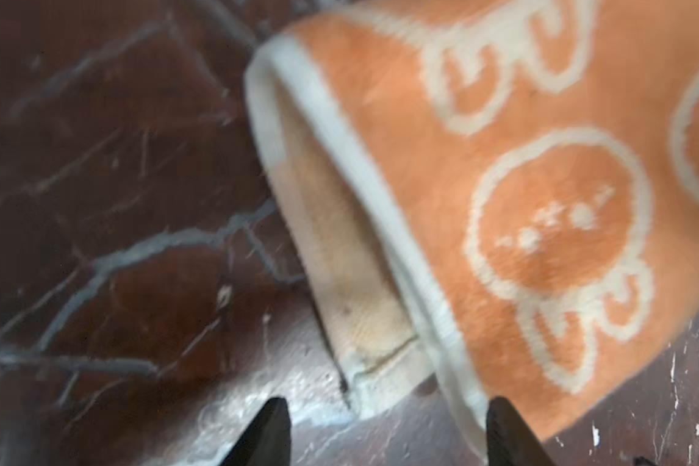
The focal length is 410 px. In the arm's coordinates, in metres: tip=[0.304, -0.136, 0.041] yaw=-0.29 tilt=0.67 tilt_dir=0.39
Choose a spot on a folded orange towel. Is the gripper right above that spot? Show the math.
Folded orange towel: pixel (535, 142)
Where the gripper would land: (327, 366)
Gap right in the picture ≈ 0.035 m
Gap up in the picture ≈ 0.061 m
Picture right, in the arm's axes = (cos(yaw), sin(yaw)) = (cos(-0.29), sin(-0.29)) = (0.958, -0.286)
Picture up, in the arm's axes = (-sin(yaw), cos(yaw)) = (0.286, 0.958)
Move = gap right × picture right + gap up × picture up = 0.035 × (0.958, -0.286) + 0.061 × (0.286, 0.958) = (0.051, 0.048) m
New position = tip + move = (0.304, -0.136) + (0.051, 0.048) = (0.355, -0.088) m
Distance to move = √(0.051² + 0.048²) = 0.070 m
Lined up (within 0.02 m)? 0.070 ≥ 0.02, so no
